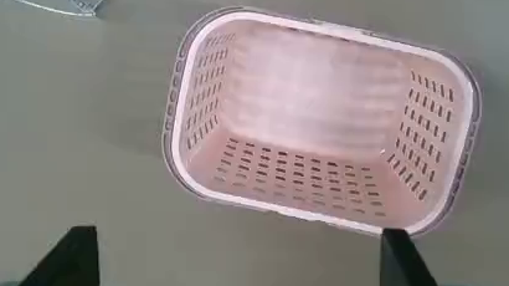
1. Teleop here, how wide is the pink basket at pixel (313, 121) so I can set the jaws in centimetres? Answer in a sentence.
Measured across, the pink basket at pixel (313, 121) comes to 20.0 cm.
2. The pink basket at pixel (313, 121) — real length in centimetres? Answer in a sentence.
In the real world, the longest dimension of the pink basket at pixel (313, 121) is about 29.7 cm.
